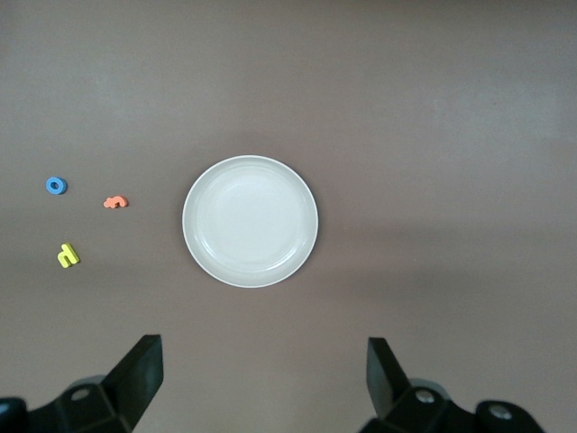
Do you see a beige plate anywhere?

Yes

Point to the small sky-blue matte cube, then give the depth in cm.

No small sky-blue matte cube in view

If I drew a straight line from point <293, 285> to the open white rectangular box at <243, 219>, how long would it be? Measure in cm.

Not in frame

